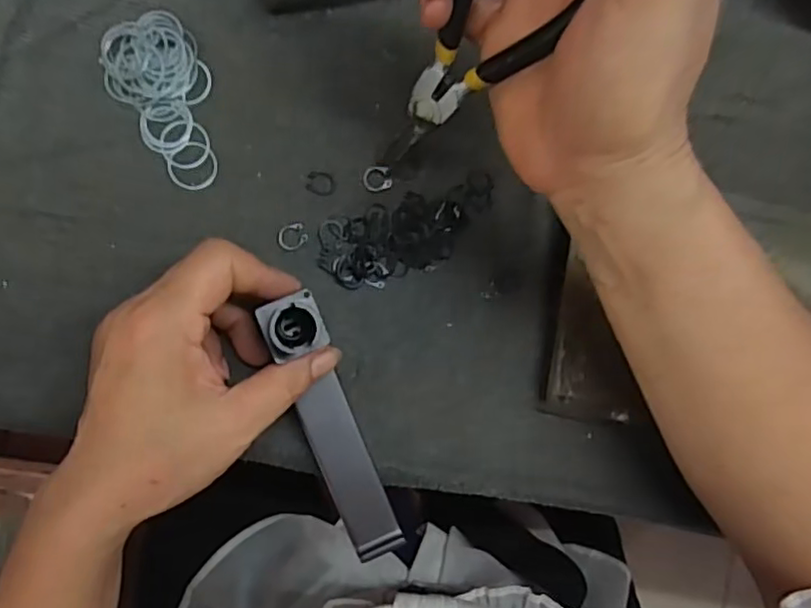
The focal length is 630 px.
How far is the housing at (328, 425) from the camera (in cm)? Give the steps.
Opposite edges: (280, 298), (387, 553)
Actual span ≈ 12.4 cm
Span in the image = sqrt((387 - 280)^2 + (553 - 298)^2) = 277 px
Depth = focal length * actual span / span in the image = 630 * 12.4 / 277 = 28.2 cm
